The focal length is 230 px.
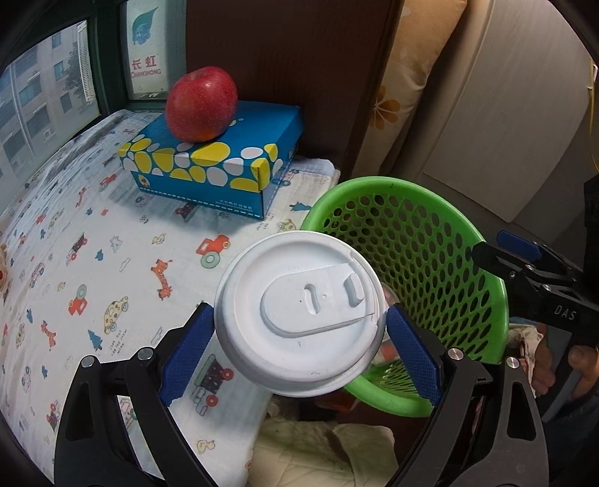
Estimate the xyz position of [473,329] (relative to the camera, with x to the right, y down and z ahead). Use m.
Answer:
(0.220, 0.112, 0.220)

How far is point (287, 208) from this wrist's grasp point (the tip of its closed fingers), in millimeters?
181

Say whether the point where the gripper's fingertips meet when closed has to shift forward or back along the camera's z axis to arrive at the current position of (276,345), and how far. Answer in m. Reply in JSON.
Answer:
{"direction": "back", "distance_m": 0.034}

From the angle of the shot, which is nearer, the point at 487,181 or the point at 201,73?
the point at 201,73

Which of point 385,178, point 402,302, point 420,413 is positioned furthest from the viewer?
point 402,302

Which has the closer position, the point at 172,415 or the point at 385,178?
the point at 172,415

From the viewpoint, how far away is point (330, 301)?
0.350 feet

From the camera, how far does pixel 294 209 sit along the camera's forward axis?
29.0 cm

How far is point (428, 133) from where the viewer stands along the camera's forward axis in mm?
521

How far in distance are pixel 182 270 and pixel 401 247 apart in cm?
31.6

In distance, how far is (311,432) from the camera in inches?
12.08

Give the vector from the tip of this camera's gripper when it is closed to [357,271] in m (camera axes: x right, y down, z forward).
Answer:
(0.030, -0.019, -0.012)

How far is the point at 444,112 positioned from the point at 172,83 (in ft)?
3.12

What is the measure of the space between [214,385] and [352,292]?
0.16 m

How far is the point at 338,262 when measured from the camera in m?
0.12

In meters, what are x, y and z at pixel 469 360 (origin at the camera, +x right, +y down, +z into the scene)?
(0.063, 0.044, 0.061)

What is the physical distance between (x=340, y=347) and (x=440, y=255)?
283 mm

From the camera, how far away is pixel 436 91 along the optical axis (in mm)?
464

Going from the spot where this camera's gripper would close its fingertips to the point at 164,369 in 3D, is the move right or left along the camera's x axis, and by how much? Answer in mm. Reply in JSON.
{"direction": "left", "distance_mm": 47}

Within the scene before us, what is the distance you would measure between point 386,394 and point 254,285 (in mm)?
125

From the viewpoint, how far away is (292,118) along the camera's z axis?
0.877 feet

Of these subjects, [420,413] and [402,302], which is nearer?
[420,413]

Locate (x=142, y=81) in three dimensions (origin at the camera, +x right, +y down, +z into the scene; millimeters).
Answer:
(-662, -671, 609)

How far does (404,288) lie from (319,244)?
324 millimetres

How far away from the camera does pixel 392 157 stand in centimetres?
78.7

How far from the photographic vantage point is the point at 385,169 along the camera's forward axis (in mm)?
836

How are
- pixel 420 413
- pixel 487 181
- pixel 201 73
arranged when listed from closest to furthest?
pixel 420 413 → pixel 201 73 → pixel 487 181
